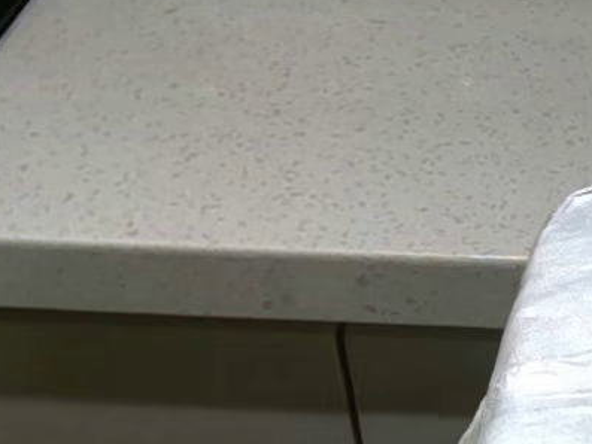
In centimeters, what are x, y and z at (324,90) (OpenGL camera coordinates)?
(1.4, 5.8, -43.3)

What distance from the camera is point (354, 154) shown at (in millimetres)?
401

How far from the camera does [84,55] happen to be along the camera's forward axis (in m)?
0.47

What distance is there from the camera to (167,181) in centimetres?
40.4

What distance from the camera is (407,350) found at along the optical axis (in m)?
0.41

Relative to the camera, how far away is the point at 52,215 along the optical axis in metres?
0.40

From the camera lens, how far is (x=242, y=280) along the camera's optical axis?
1.232 ft

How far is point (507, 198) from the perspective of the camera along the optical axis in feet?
1.21

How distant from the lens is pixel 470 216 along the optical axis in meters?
0.36

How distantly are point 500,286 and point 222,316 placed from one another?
0.354ft

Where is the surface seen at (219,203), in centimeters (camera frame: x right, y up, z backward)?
(-2.7, 0.7, -39.1)

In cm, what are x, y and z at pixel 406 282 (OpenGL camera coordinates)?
(4.1, -2.2, -35.9)

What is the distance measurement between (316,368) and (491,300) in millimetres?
109

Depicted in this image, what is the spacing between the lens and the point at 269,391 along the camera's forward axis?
458 mm
